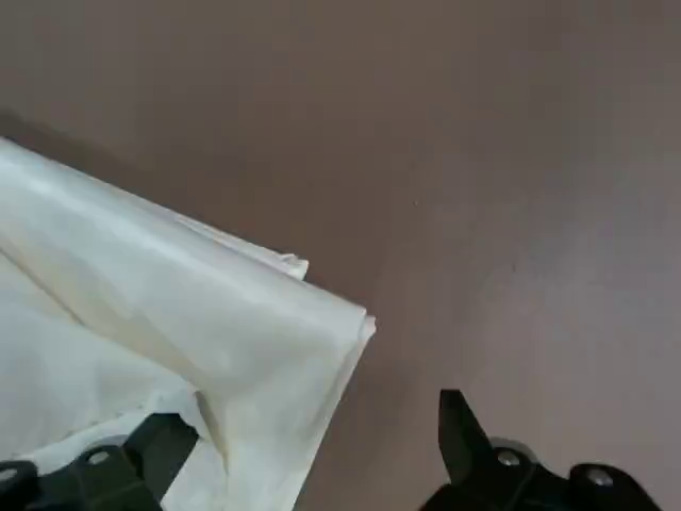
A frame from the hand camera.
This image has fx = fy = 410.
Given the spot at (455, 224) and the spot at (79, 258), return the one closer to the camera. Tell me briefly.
Should be the spot at (79, 258).

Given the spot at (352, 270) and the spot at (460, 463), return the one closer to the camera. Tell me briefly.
Should be the spot at (460, 463).

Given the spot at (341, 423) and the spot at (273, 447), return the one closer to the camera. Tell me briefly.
Should be the spot at (273, 447).

